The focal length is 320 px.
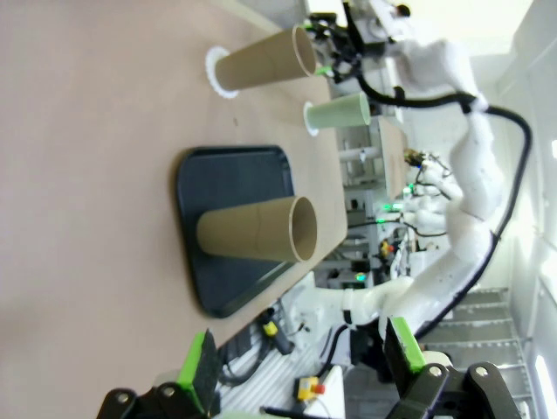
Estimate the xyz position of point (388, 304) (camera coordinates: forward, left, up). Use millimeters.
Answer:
(826, -305, -264)

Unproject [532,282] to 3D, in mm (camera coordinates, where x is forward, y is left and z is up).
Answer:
(3356, -3550, -1009)

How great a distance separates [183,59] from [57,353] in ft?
1.42

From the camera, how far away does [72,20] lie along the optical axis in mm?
269

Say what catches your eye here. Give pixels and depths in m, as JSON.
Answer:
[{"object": "tray", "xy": [235, 184], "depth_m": 0.540}]

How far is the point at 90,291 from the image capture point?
0.972ft

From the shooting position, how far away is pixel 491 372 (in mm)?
80

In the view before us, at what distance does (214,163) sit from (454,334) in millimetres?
4710

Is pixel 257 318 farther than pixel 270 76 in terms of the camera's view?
Yes

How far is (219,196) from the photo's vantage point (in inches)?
19.82

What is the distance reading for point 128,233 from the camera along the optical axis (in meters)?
0.35

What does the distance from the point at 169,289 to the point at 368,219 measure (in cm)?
200.9

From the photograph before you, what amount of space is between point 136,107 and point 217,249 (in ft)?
0.72

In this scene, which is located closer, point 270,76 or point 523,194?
point 270,76

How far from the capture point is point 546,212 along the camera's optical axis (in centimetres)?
303.2

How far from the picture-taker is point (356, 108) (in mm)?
755

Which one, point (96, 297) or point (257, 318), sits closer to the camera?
point (96, 297)

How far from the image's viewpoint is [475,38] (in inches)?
118.24
